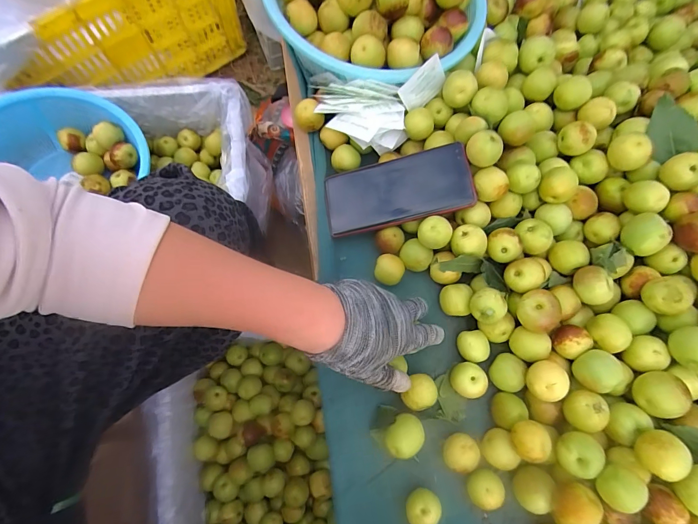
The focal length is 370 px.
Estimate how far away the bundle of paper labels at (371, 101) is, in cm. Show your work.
Endpoints: (314, 112), (445, 78)
Actual size ≈ 15.4 cm
Size in the image = √((445 - 314)² + (112 - 78)²) = 135 px
Depth = focal length × actual size / size in the image = 370 × 15.4 / 135 = 42.2 cm
